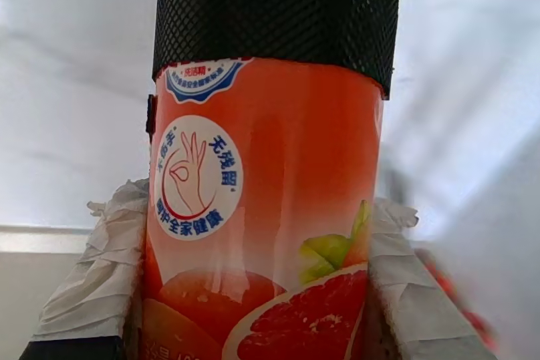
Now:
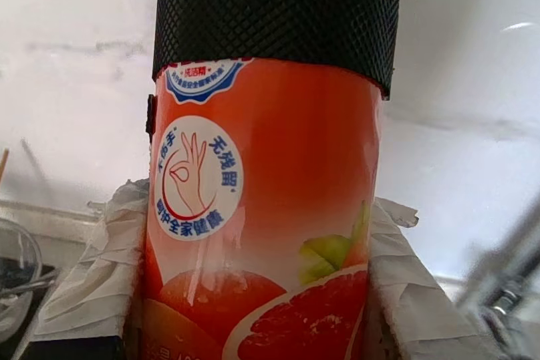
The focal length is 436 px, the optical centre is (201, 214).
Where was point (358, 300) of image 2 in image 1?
on the gripper
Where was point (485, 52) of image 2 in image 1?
hidden
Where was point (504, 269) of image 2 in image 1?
hidden
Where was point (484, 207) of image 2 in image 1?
hidden
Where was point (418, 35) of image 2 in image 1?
hidden
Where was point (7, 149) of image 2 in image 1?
out of view
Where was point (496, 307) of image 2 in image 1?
hidden
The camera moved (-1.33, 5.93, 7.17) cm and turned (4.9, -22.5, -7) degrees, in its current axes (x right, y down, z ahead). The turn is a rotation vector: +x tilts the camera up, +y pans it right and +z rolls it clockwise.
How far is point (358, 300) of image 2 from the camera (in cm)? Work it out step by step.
In image 1: it moves with the camera, so can't triangulate
Depth by eye ≈ 10.0 cm
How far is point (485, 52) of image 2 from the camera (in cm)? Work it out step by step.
In image 1: hidden, so can't triangulate
Depth by eye ≈ 41.4 cm
